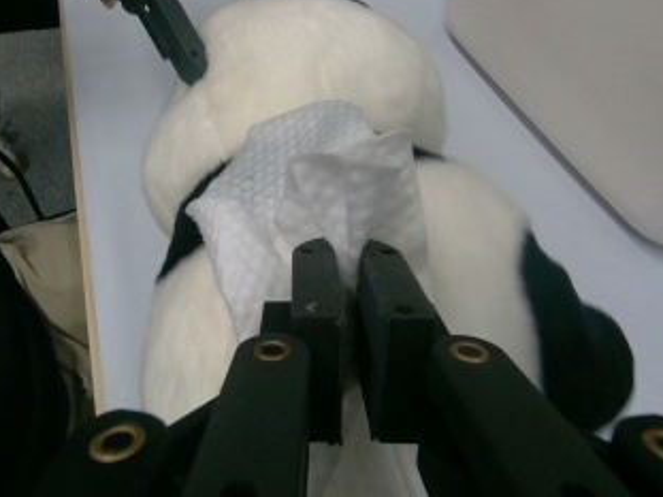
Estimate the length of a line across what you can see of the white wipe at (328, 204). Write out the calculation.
Physical span ≈ 5.7 cm
Opposite edges: (208, 244), (414, 176)
Span in the image = √((414 - 208)² + (244 - 176)²) = 217 px
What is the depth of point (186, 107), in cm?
19.6
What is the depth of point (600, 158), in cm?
25.6
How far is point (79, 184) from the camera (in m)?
0.321
